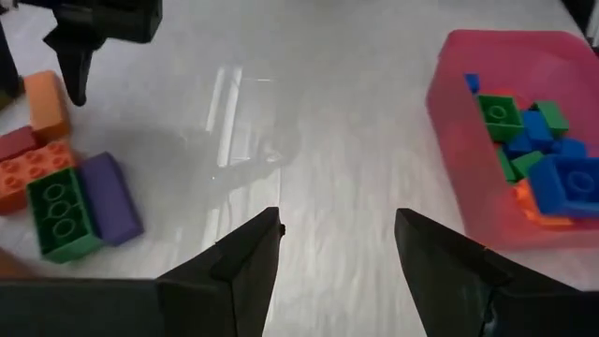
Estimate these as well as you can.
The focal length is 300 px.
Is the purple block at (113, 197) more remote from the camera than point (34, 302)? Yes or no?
yes
